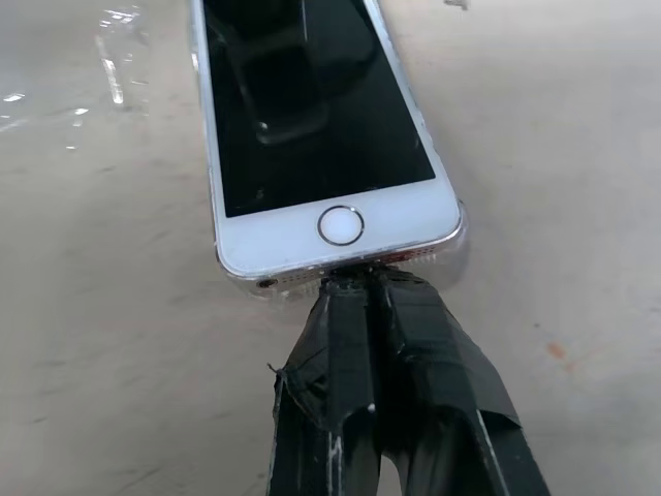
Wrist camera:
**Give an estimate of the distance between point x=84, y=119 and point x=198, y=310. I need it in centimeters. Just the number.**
7.8

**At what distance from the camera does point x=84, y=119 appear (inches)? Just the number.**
5.1

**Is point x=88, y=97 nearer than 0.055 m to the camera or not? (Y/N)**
N

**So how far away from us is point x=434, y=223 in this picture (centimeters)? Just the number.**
9.7

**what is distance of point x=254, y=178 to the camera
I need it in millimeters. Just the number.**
105

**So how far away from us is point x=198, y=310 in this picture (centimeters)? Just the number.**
10.5

